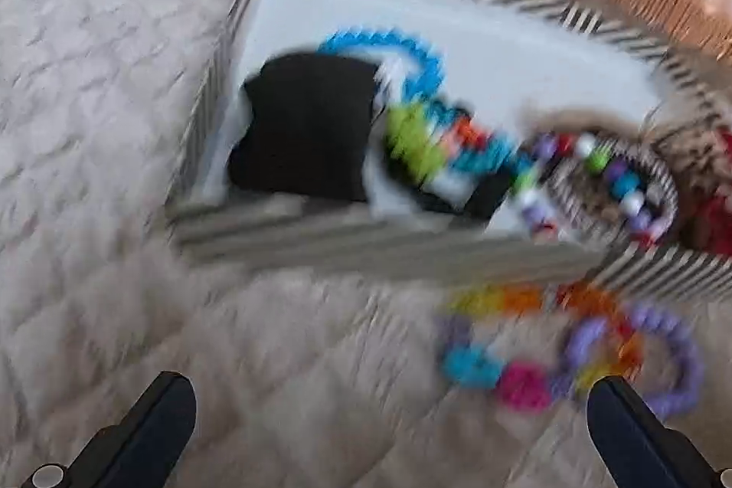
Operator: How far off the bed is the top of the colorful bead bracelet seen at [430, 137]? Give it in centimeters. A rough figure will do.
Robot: 3 cm.
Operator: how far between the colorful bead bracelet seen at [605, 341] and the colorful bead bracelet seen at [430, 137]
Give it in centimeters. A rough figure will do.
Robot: 11 cm.
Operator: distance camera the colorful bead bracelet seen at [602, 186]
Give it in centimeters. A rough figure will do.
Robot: 20 cm.
